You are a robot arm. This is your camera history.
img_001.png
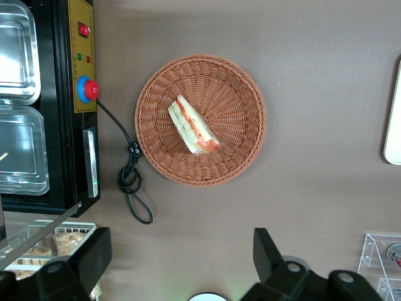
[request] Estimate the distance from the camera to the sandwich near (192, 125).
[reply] ~49.6 cm
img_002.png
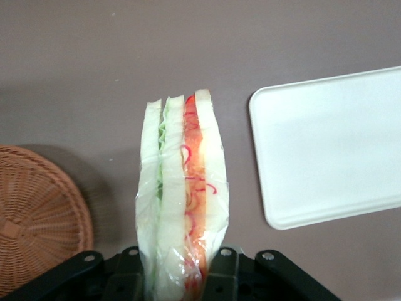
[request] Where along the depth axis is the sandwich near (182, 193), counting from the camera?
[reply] ~12.5 cm
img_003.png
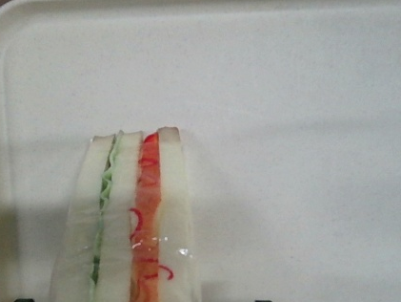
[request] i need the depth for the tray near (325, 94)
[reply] ~21.0 cm
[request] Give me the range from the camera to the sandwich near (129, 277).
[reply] ~13.2 cm
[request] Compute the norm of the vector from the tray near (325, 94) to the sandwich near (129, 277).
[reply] ~14.4 cm
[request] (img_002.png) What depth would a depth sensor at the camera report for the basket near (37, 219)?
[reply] ~41.3 cm
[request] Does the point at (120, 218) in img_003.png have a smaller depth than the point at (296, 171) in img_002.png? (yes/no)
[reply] yes
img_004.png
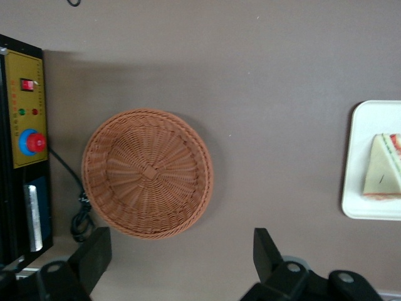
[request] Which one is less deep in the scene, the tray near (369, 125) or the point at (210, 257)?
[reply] the tray near (369, 125)
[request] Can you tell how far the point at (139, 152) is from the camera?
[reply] ~55.8 cm
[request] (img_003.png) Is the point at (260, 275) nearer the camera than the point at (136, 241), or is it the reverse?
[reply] the point at (136, 241)
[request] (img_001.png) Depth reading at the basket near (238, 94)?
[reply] ~56.0 cm
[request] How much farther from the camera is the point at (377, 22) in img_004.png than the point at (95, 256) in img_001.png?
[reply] 36.6 cm
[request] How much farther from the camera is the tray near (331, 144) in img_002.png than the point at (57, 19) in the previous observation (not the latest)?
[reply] 26.0 cm
